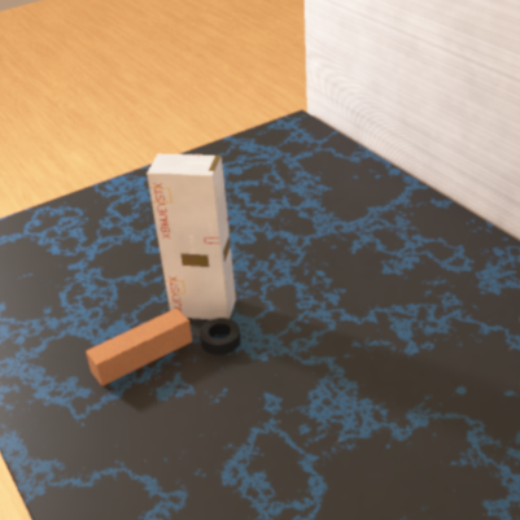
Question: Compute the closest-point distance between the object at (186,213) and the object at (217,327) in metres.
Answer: 0.015

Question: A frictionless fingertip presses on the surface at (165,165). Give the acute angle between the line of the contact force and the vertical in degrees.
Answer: 0

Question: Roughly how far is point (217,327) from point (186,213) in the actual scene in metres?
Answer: 0.175

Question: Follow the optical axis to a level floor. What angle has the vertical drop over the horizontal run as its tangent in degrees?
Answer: 36

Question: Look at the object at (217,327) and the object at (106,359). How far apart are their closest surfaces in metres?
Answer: 0.012

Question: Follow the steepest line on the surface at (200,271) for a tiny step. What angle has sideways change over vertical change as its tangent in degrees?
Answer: 0

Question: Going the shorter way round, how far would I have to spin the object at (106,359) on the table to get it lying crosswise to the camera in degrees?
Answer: 35

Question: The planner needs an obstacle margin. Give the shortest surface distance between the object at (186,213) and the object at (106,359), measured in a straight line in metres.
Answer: 0.025

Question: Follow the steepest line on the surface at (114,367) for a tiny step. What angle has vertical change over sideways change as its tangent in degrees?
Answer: 90

